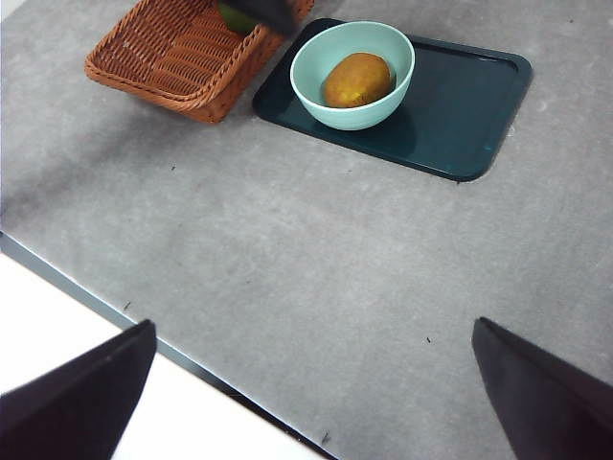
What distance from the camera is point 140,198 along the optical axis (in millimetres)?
467

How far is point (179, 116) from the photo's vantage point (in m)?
0.52

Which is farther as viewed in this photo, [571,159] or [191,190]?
[191,190]

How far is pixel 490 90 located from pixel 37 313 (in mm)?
503

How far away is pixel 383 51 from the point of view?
0.45 meters

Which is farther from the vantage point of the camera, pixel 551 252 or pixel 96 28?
pixel 96 28

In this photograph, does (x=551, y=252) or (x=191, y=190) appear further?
(x=191, y=190)

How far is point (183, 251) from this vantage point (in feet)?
1.39

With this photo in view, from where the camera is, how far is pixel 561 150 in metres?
0.40

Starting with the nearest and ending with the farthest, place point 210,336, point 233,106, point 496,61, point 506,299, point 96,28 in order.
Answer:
point 506,299 → point 210,336 → point 496,61 → point 233,106 → point 96,28

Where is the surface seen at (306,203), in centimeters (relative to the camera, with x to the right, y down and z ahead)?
(-0.7, -2.5, 42.3)

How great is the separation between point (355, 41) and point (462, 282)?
26.9 cm

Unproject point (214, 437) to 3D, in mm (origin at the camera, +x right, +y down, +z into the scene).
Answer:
(-78, 163, 340)

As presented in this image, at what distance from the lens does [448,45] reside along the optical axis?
476 mm

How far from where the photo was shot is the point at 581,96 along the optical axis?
0.42 metres

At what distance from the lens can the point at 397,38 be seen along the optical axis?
427mm

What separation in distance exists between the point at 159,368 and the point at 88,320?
9.4 centimetres

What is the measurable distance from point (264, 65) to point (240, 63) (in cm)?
7.9

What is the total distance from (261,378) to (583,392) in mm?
300

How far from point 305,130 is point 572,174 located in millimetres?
258

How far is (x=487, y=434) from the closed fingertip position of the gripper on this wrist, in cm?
24.4

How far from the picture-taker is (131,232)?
44.7cm

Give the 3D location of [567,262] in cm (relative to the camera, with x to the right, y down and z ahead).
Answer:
(20.3, 2.7, 34.8)

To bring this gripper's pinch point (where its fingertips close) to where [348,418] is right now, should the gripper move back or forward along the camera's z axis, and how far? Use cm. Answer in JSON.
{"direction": "forward", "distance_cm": 20.2}

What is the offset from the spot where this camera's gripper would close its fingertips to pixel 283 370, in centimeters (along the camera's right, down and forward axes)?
(-2.5, 8.5, 22.8)

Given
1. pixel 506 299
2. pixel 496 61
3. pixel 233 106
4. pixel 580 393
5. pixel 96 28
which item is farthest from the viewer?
pixel 96 28

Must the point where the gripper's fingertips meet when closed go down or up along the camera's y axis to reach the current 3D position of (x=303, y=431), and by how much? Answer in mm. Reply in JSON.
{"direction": "down", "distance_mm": 123}
